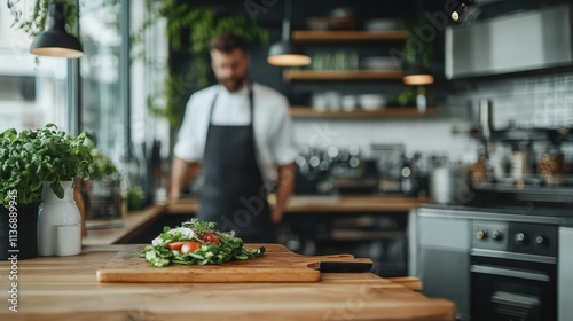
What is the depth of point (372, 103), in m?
5.508
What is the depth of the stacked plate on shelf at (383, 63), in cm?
560.2
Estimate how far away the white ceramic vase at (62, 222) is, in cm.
210.7
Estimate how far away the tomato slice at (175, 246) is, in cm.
190.2
